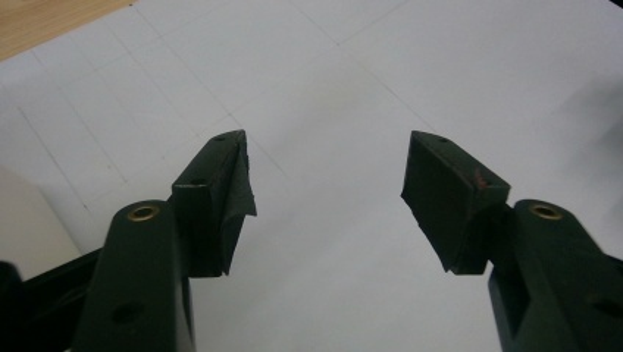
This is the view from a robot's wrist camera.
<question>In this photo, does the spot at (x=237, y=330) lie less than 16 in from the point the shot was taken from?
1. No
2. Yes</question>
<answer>2</answer>
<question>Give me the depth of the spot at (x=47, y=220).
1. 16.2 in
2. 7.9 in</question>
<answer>2</answer>
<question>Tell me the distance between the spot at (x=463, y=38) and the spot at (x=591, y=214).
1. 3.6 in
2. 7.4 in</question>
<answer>2</answer>
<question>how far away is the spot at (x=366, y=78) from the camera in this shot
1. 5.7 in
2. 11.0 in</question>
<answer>2</answer>
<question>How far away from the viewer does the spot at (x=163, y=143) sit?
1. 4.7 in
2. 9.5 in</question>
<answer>2</answer>
